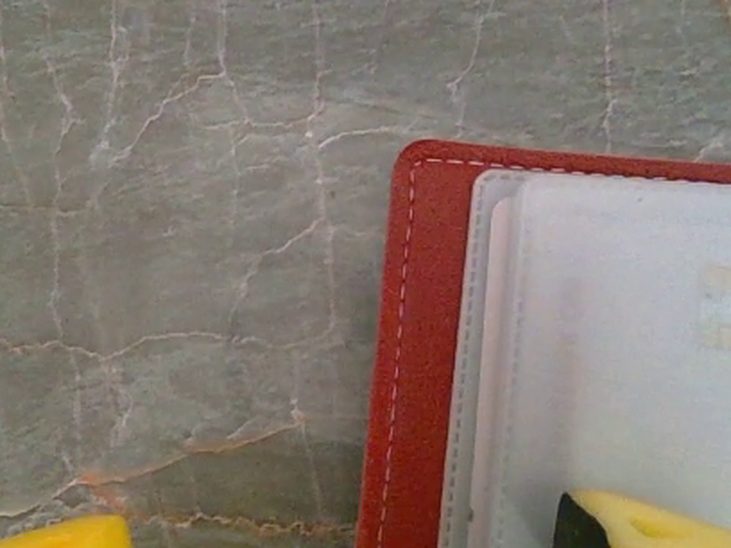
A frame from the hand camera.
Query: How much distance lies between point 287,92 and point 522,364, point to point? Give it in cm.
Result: roughly 5.7 centimeters
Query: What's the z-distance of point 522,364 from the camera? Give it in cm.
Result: Roughly 10.2 centimeters.
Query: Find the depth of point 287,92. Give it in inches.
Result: Maybe 4.5 inches.
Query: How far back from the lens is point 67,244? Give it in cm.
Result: Around 11.6 centimeters.
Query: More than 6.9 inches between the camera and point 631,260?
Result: no
